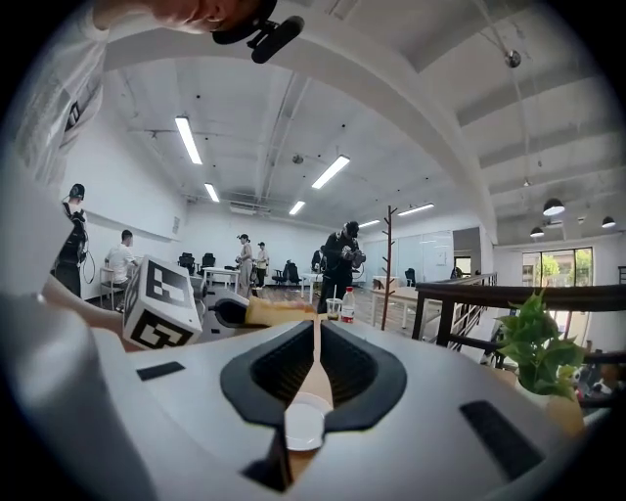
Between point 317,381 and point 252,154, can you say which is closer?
point 317,381

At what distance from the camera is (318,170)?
390.7 cm

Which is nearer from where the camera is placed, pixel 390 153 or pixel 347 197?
pixel 390 153

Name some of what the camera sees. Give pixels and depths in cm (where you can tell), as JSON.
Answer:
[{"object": "plate", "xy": [305, 429]}, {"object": "bread", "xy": [278, 311], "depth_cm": 21.0}]

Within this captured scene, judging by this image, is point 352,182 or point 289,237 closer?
point 352,182

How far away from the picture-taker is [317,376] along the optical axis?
364mm

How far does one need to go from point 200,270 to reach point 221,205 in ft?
8.81

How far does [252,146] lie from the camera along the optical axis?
276.0 cm

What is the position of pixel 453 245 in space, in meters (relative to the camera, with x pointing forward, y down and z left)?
(3.827, -0.118, -4.491)

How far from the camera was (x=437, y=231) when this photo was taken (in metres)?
4.33

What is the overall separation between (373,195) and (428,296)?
16.850ft

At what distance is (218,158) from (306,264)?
5.06 metres

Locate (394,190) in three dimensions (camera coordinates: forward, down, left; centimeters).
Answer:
(452.2, -199.4, -267.8)

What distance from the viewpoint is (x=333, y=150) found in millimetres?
3078

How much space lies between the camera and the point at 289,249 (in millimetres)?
6217

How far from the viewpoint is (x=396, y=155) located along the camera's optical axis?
2957 mm

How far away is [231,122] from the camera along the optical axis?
2.04 m

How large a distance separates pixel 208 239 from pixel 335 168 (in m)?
5.34
